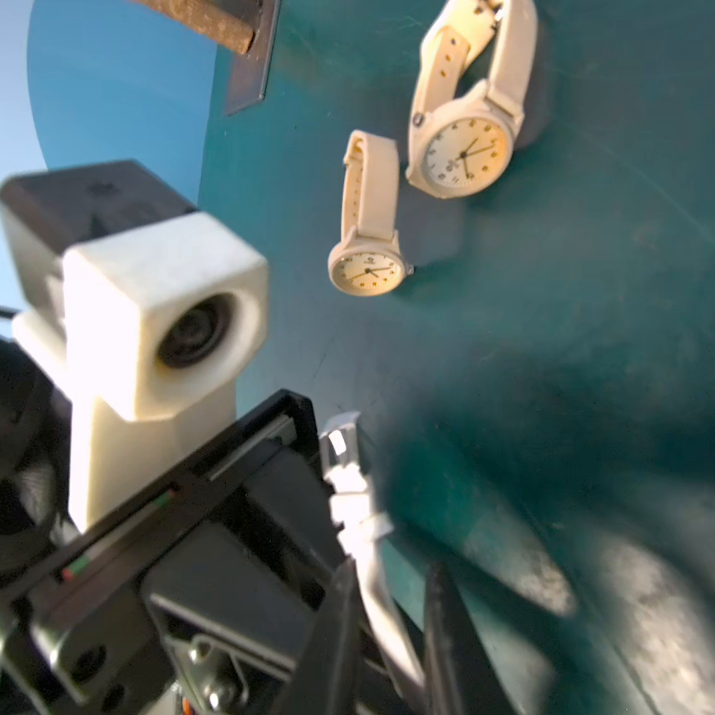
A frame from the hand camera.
jaw tip to the watch seen at (464, 132) distance: 130 millimetres
gripper advance to level with the strap seen at (372, 155): 114 millimetres
left-right and up-down from the gripper axis to the strap seen at (372, 155): left: 6 millimetres, then up: 79 millimetres
